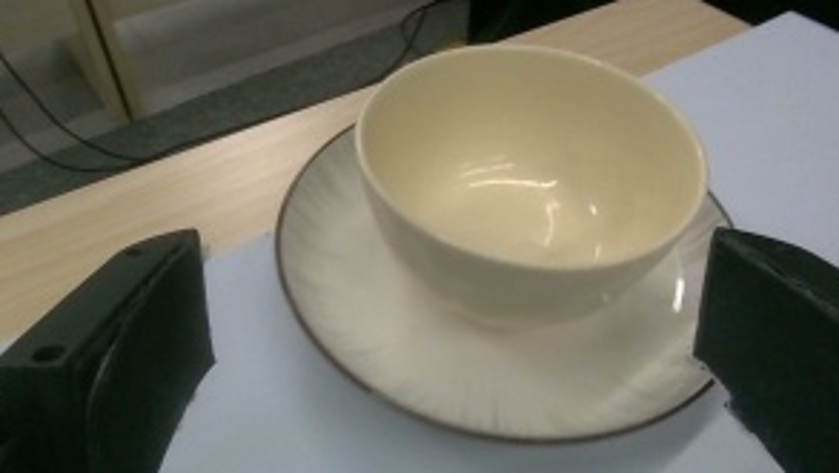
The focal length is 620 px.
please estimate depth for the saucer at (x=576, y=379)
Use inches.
Roughly 8.8 inches.
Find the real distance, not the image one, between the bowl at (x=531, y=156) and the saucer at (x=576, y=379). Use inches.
Roughly 4.0 inches.
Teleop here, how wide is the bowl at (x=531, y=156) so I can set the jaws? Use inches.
Roughly 4.3 inches.
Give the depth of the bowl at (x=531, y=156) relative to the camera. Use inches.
Roughly 11.0 inches.
